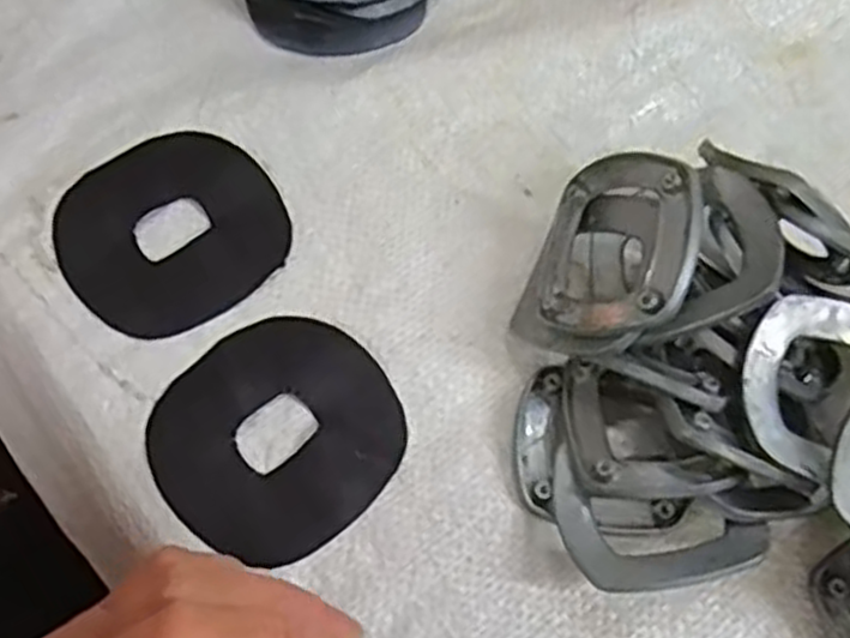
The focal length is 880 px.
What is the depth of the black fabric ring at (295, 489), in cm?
30.0
